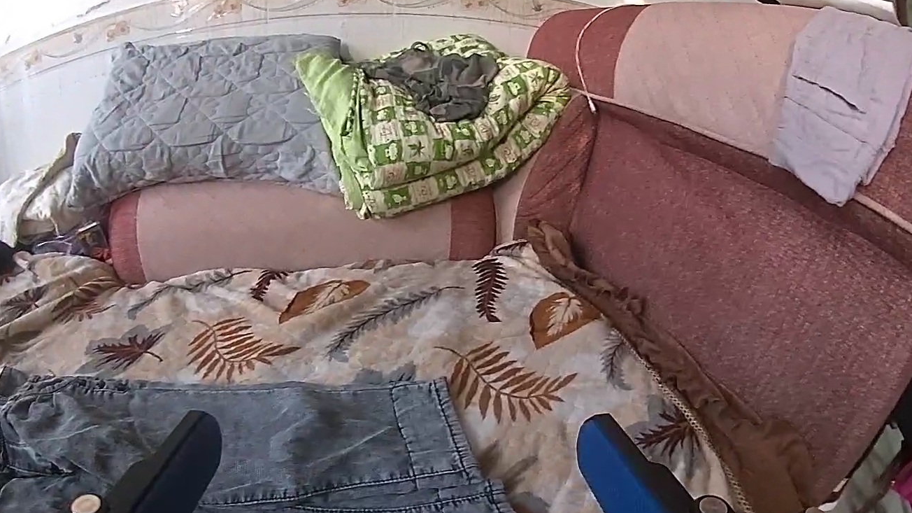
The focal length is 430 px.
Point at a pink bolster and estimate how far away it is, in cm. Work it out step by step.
Pixel: (291, 229)
Opposite edges: (299, 188), (305, 268)
Apparent span = √((305 - 299)² + (268 - 188)²) = 80 px
Actual span ≈ 15.2 cm
Distance from the camera = focal length × actual span / apparent span = 430 × 15.2 / 80 = 81.7 cm
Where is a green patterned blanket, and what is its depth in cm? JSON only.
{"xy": [445, 138], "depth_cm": 68.4}
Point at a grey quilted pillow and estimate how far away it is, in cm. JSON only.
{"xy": [207, 117], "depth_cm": 70.9}
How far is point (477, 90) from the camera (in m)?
0.705
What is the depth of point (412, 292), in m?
0.721
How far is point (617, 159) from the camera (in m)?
0.708
